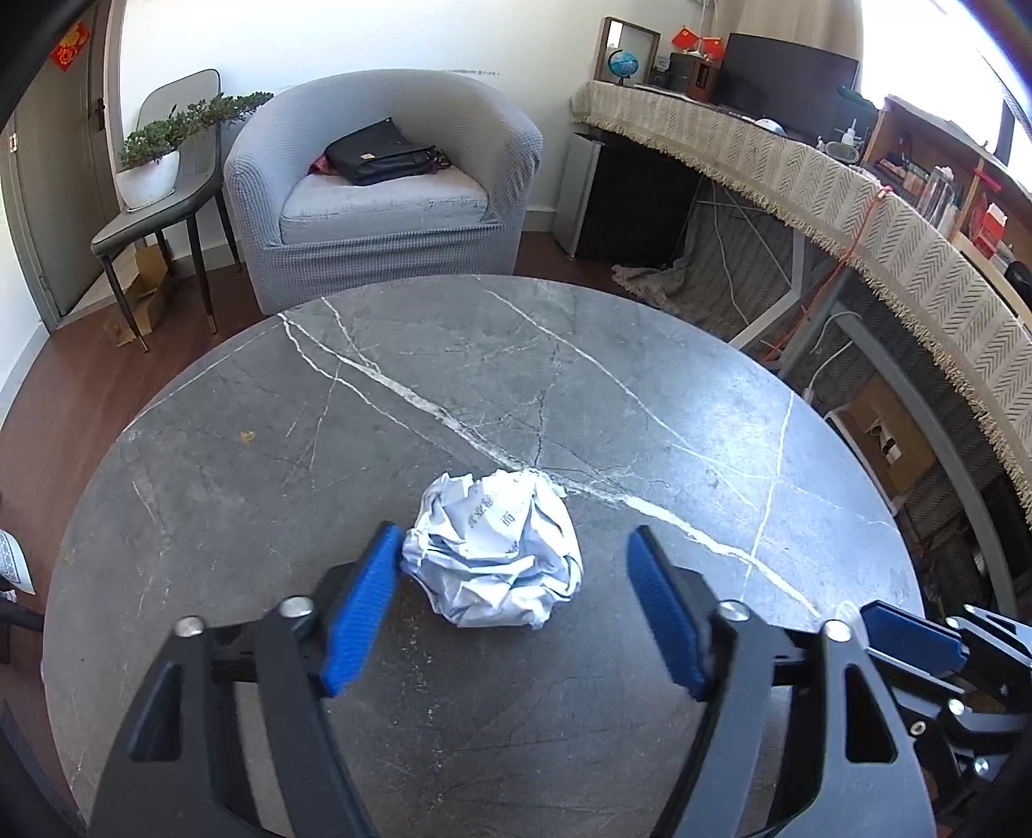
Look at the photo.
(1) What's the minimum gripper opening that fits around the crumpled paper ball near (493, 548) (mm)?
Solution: Looks like 52 millimetres.
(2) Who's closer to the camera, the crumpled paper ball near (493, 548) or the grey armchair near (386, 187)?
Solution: The crumpled paper ball.
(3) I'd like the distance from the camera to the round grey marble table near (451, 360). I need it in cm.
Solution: 19.7 centimetres, roughly.
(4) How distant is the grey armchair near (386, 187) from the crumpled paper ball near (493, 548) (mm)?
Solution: About 941 millimetres.
